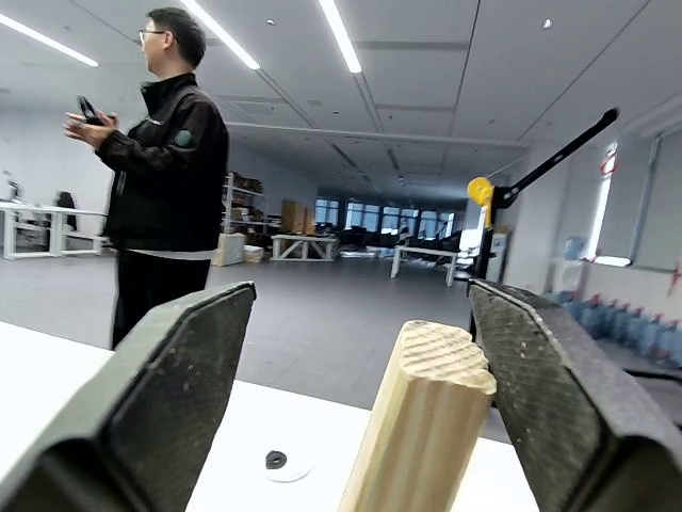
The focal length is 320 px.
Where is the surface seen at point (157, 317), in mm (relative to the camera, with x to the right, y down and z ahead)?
(-40, 9, 66)

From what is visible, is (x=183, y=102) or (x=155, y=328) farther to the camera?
(x=183, y=102)

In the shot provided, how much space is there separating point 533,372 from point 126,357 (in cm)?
7.8

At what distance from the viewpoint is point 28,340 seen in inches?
21.64

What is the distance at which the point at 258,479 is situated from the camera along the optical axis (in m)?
0.317

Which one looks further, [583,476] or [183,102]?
[183,102]

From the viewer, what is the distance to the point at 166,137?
108.4 centimetres

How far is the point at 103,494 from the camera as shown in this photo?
4.8 centimetres

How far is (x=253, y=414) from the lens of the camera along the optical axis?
41.9 centimetres

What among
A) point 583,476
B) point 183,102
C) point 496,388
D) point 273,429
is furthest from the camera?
point 183,102

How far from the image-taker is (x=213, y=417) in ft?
0.248

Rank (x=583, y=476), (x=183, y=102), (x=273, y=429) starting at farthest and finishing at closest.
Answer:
(x=183, y=102)
(x=273, y=429)
(x=583, y=476)

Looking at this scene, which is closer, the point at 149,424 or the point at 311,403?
the point at 149,424

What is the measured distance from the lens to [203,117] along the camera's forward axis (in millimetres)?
1101

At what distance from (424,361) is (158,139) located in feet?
4.193

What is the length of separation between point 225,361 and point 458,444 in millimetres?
63

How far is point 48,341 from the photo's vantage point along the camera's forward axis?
55.8cm

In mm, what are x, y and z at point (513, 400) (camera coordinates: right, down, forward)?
(38, 30, 77)

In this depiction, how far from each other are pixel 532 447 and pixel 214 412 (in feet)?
0.230

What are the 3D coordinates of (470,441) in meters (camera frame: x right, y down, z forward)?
(0.030, 0.044, 0.083)

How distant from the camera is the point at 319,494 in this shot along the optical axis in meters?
0.308

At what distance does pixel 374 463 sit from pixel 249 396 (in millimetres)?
419

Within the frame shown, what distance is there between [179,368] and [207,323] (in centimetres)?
1.2
